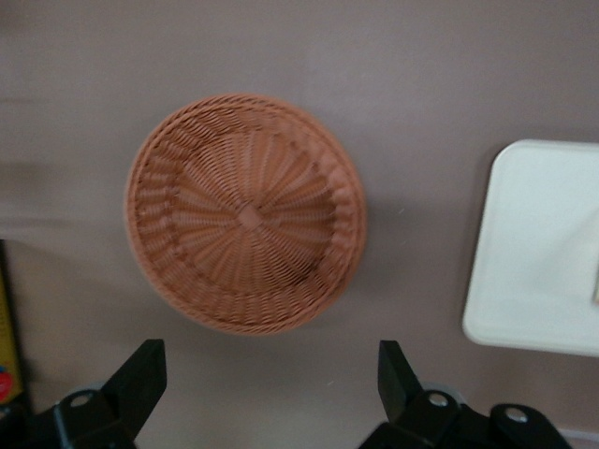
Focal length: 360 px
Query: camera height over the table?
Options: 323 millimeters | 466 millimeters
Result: 466 millimeters
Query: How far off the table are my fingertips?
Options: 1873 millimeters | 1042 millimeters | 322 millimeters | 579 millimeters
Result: 322 millimeters
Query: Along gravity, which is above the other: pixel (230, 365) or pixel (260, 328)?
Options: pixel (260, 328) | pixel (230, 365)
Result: pixel (260, 328)
